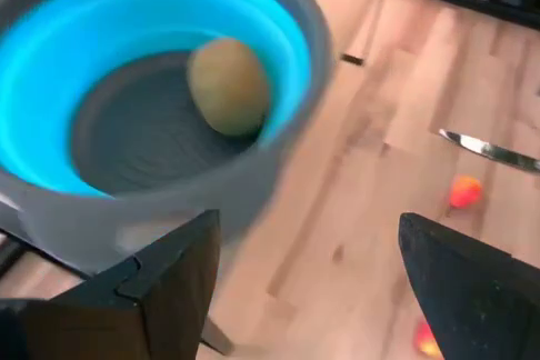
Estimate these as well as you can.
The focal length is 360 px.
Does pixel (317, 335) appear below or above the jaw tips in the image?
Pixel (317, 335) appears below the jaw tips in the image.
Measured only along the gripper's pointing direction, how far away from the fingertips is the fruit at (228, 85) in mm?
Estimated 126mm.
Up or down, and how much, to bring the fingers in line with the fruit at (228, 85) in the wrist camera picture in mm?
Looks like 25mm up.
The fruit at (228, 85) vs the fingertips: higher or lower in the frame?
The fruit at (228, 85) is higher in the frame.
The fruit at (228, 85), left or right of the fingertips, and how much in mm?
From here, 41mm left.
